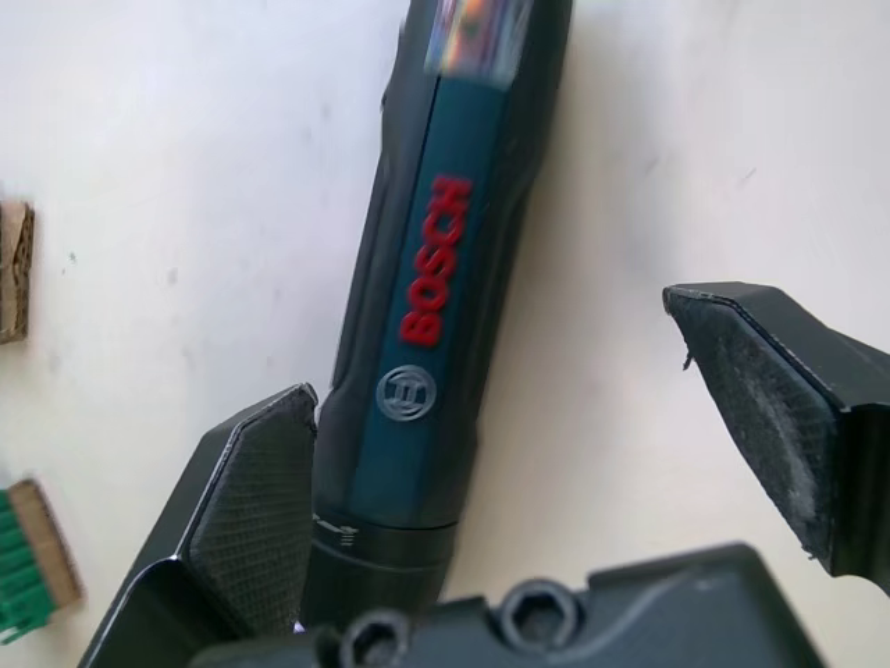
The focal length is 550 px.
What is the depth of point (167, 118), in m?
0.141
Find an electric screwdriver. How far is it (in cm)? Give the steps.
Pixel: (470, 91)
Opposite edges: (351, 295), (497, 325)
Size in the image = sqrt((497 - 351)^2 + (325 - 295)^2) = 149 px
Physical size ≈ 2.9 cm
Distance = focal length * physical size / size in the image = 550 * 2.9 / 149 = 10.7 cm
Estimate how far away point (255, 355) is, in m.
0.138
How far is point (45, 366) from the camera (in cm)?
14.7
